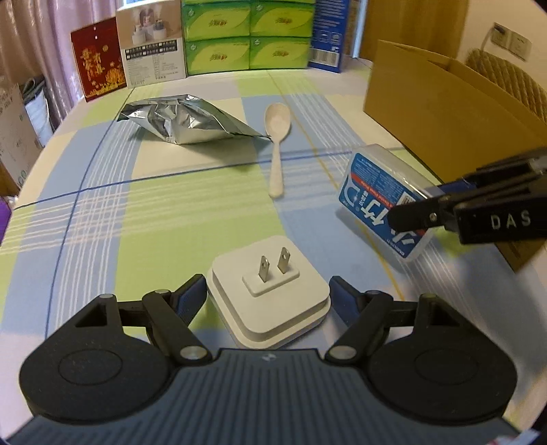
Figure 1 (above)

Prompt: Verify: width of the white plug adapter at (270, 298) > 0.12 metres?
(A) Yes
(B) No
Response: B

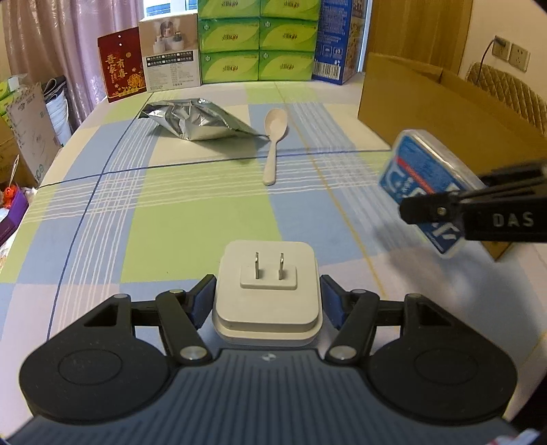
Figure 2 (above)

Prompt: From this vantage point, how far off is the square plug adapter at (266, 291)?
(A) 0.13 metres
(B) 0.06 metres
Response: A

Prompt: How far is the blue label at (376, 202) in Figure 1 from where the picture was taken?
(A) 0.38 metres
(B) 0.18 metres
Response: B

